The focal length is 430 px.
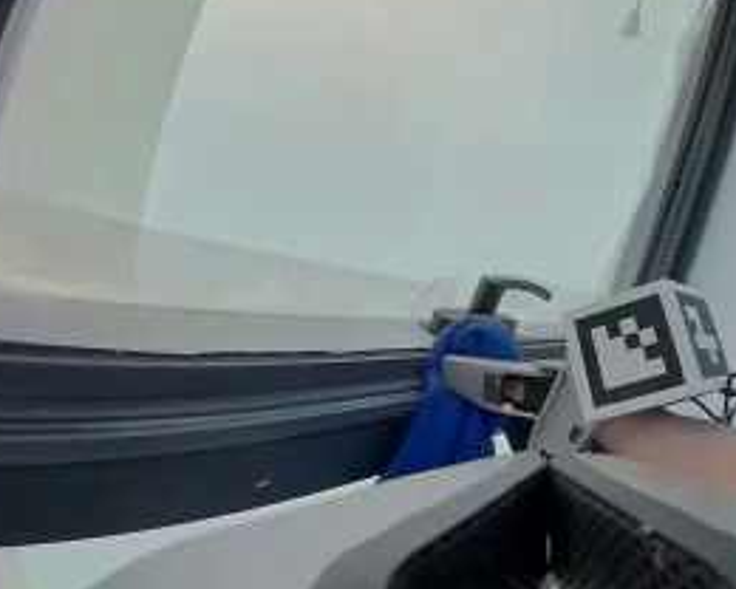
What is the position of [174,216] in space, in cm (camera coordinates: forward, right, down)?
(26.2, -11.6, -4.3)

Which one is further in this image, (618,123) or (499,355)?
(618,123)

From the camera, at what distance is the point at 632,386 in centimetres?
18.8

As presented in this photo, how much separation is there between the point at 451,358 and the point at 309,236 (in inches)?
5.28

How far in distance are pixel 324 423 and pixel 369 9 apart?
27.0 centimetres

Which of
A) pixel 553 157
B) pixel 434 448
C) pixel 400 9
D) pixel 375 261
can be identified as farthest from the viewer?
pixel 553 157

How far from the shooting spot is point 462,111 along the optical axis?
0.34 m

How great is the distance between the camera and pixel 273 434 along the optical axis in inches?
10.06

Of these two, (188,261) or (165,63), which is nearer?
(165,63)

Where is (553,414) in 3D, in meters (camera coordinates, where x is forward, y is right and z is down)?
(0.229, 0.102, 0.073)

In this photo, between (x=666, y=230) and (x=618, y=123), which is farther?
(x=666, y=230)

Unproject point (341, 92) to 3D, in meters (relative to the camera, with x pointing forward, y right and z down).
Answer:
(0.282, -0.024, -0.135)

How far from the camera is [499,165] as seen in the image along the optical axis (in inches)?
15.42

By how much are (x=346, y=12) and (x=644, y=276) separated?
0.61m

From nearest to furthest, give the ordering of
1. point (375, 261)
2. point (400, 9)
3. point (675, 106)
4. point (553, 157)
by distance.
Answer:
1. point (400, 9)
2. point (375, 261)
3. point (553, 157)
4. point (675, 106)

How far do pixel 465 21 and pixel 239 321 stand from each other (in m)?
0.28

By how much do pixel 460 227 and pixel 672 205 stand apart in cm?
45.6

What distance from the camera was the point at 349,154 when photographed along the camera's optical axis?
30.6 cm

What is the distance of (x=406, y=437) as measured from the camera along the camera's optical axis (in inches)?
13.07

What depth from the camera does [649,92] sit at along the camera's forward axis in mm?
494

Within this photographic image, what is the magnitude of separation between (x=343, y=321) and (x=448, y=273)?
0.389ft

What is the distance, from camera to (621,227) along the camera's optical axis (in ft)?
1.95

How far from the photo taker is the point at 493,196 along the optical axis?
40.5 centimetres
